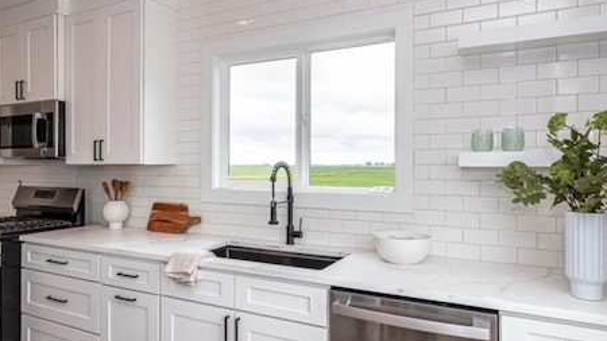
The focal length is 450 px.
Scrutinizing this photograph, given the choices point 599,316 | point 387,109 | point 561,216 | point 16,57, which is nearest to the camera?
point 599,316

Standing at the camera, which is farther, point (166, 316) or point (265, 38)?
point (265, 38)

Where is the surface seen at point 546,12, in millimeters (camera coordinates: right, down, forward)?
(1085, -713, 2120)

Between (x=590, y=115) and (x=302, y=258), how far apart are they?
59.1 inches

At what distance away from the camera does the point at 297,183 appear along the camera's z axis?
109 inches

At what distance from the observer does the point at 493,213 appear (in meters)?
2.23

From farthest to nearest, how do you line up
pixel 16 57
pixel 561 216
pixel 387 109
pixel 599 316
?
pixel 16 57
pixel 387 109
pixel 561 216
pixel 599 316

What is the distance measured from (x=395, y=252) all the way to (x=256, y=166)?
1166 millimetres

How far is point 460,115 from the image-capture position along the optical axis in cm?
227

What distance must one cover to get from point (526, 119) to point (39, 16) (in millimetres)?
3128

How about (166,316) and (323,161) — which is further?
(323,161)

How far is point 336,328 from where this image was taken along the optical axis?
1.89 metres

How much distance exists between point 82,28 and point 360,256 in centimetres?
236

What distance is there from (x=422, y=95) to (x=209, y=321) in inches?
60.8

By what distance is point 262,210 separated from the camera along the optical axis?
2.75 meters

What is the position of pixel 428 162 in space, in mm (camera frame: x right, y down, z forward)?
(619, -44, 2344)

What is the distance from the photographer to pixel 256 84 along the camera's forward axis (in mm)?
2919

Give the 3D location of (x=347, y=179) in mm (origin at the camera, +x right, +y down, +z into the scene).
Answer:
(247, 52, 2666)

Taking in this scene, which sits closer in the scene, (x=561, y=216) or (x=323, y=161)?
(x=561, y=216)

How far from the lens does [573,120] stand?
210 cm

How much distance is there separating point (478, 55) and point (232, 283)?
1598mm

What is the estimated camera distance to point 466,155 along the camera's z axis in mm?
2133

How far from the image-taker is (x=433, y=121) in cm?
232
